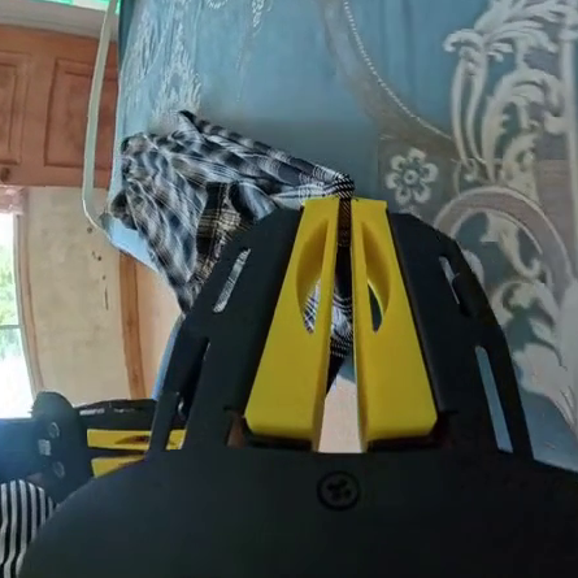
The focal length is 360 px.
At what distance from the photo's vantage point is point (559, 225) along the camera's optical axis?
128 millimetres

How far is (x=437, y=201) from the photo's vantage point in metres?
0.179

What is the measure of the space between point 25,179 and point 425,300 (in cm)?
211.5

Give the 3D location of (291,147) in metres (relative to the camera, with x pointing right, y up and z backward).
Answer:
(0.000, 0.112, -0.278)

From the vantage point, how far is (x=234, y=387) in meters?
0.071

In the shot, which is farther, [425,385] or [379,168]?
[379,168]

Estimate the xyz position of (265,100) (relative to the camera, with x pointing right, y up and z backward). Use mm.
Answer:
(-25, 167, -301)

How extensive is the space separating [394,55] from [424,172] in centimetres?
7.9

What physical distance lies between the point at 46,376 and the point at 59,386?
0.137m

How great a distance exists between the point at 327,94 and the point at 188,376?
22.9 centimetres

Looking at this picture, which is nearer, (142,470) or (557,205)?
(142,470)

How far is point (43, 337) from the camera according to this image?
2518 millimetres

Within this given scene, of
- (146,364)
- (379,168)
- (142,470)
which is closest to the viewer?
(142,470)

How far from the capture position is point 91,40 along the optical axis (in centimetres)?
138.0

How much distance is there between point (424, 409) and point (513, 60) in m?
0.164

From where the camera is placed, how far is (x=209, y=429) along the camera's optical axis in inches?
2.60

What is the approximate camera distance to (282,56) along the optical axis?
10.79 inches

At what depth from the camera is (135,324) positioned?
2.866 m

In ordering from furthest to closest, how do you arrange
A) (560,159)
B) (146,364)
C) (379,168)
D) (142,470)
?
(146,364)
(379,168)
(560,159)
(142,470)

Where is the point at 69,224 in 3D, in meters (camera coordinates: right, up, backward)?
(-1.580, 0.391, -2.366)

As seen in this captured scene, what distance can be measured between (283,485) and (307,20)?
0.311 metres

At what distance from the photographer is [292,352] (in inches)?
2.99

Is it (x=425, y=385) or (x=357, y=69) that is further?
(x=357, y=69)
